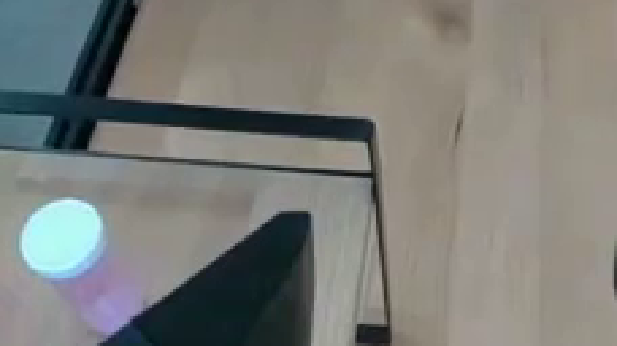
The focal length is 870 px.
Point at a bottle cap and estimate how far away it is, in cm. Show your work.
Location: (63, 241)
Opposite edges: (20, 240), (106, 240)
Size in the image = 106 - 20 = 86 px
Actual size ~ 2.8 cm
Depth = focal length * actual size / size in the image = 870 * 2.8 / 86 = 28.3 cm
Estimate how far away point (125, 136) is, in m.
0.447
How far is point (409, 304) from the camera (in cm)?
48.4
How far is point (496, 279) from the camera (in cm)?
48.8
